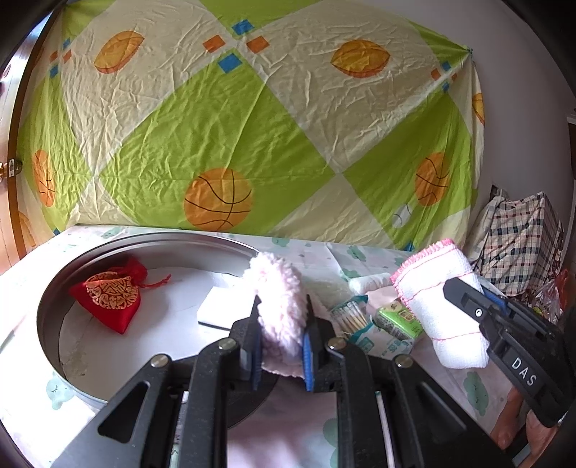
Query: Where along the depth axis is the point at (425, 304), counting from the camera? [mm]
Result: ~149 millimetres
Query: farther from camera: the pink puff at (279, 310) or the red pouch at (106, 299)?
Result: The red pouch
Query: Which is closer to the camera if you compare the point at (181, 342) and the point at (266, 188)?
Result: The point at (181, 342)
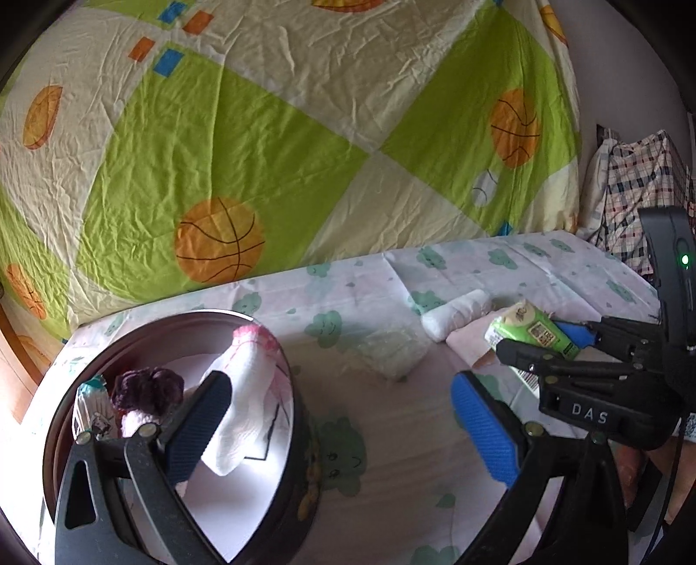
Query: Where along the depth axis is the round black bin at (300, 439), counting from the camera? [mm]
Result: ~131 millimetres
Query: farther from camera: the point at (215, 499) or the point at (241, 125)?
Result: The point at (241, 125)
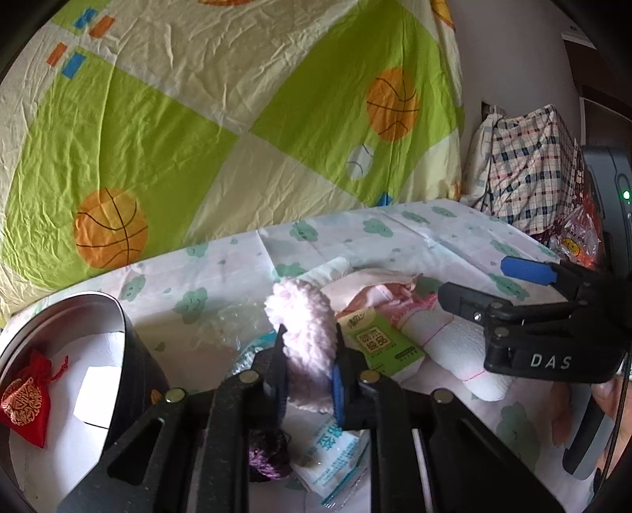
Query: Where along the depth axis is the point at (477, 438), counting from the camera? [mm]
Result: ~44 millimetres
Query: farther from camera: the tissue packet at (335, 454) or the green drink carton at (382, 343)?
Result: The green drink carton
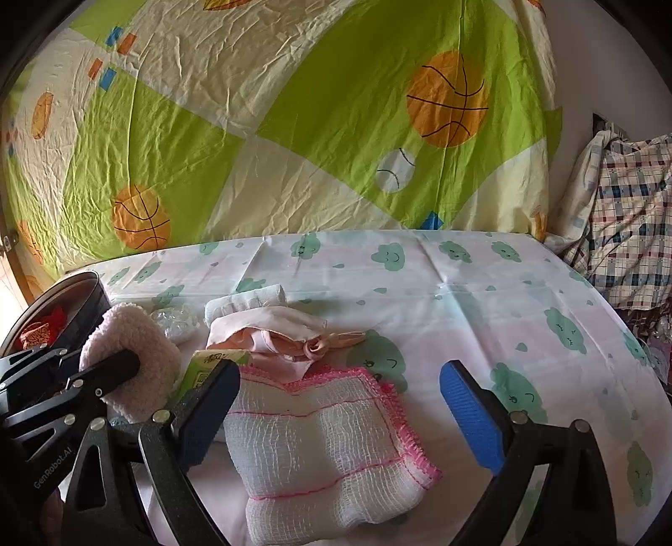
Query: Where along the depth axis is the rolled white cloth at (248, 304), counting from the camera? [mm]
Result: ~226 millimetres
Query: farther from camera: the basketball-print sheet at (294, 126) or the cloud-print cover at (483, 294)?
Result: The basketball-print sheet
